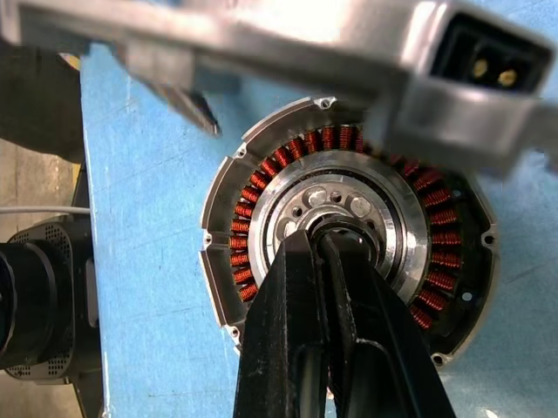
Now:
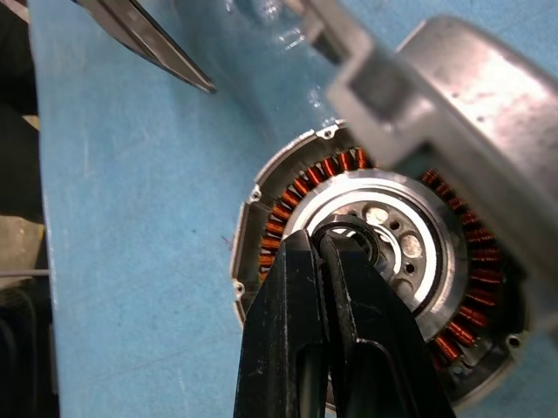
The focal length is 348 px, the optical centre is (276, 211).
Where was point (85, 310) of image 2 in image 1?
[124, 251]
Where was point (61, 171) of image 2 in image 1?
[101, 107]
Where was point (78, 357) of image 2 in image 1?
[118, 296]
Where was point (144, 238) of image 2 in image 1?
[186, 182]
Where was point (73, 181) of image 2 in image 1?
[113, 117]
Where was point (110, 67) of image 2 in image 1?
out of view
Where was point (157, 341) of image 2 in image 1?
[197, 288]
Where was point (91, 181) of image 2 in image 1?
[132, 118]
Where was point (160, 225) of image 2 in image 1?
[205, 169]
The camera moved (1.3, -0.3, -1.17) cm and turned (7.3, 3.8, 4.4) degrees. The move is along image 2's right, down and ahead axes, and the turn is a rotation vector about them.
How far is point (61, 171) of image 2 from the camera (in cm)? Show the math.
Same point in image 1: (101, 107)
Lens distortion: small
Without the rotation = (101, 107) rotated by (-7.3, -3.8, -4.4) degrees = (70, 165)
Shift in x = 70 - 61 = 9 px, too small to triangulate
Depth by eye: about 21.4 cm
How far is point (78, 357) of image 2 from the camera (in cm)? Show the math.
Same point in image 1: (118, 296)
Lens distortion: small
Without the rotation = (118, 296) rotated by (-7.3, -3.8, -4.4) degrees = (91, 363)
Shift in x = 91 - 78 = 13 px
Pixels from centre = 91 - 276 = -185 px
Depth = (focal length * move right - pixels from centre * move ahead) / shift = (348 * 1.3 - (-185) * (-1.17)) / 13 = (452.4 - 216.45) / 13 = 235.95 / 13 = 18.1 cm
